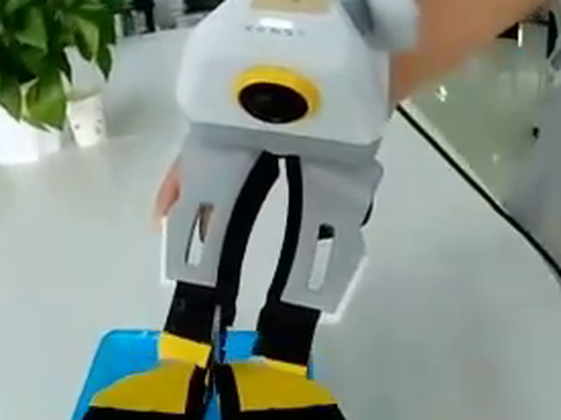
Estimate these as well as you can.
- depth offset the surface at (336, 313) relative to the surface at (295, 84): 3.3 centimeters
- Euclidean the surface at (299, 360)–the surface at (336, 313): 2.2 centimeters
- the surface at (299, 360) depth from viewpoint: 15.4 centimeters
- the surface at (244, 61) observed depth: 12.2 centimeters
- d(the surface at (295, 84), the surface at (61, 319)): 28.9 centimeters
- estimated 3D distance, the surface at (539, 404) to the surface at (440, 157): 34.9 centimeters
- less depth (the surface at (61, 319) vs the surface at (440, 157)): the surface at (61, 319)
